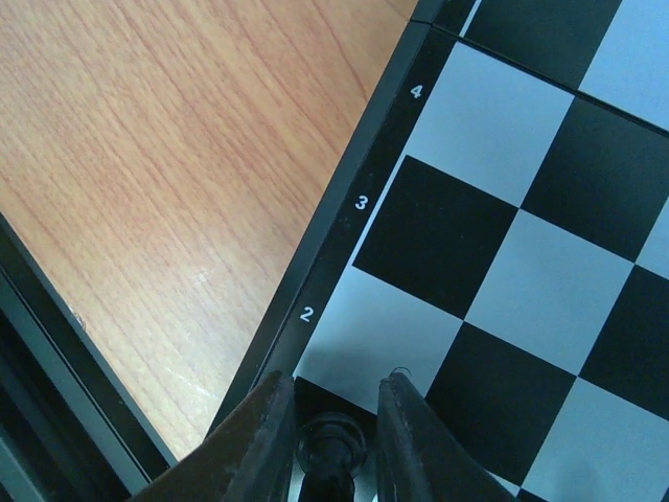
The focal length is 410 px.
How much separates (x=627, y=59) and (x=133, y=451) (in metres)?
0.196

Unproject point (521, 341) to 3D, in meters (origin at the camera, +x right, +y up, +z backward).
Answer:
(0.047, -0.023, -0.103)

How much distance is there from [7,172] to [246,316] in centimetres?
8.7

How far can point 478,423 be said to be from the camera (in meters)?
0.103

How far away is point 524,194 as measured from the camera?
103 millimetres

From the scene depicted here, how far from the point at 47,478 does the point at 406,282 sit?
134 mm

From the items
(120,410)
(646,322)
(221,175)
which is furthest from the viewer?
(120,410)

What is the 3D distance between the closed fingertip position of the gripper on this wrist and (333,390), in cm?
1.0

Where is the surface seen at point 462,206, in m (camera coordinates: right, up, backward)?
(0.032, 0.011, -0.104)

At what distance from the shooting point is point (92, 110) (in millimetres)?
125

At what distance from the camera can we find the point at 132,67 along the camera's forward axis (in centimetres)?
12.4

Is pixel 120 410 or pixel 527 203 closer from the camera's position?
pixel 527 203

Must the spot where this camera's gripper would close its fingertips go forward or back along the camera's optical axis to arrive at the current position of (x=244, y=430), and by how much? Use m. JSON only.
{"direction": "back", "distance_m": 0.030}

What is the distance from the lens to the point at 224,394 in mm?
123

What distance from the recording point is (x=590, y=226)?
0.102 m

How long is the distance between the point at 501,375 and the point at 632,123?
0.234ft

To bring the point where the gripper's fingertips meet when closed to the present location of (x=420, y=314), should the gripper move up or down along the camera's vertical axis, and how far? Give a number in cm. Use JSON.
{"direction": "up", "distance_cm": 1.8}

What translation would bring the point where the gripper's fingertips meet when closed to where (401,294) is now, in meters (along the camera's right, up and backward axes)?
(0.016, 0.023, -0.009)

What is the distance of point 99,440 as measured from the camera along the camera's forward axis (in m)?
0.147

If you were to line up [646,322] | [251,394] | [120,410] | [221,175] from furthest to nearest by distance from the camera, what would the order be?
[120,410], [221,175], [646,322], [251,394]

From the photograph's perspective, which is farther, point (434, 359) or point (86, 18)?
point (86, 18)

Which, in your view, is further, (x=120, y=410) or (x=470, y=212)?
(x=120, y=410)

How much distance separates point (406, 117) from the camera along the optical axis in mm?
105

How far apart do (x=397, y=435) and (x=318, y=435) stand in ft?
0.098

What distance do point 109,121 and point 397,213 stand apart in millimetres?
93

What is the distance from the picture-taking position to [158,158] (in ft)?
0.406

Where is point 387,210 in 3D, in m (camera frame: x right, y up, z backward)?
(0.013, 0.010, -0.105)
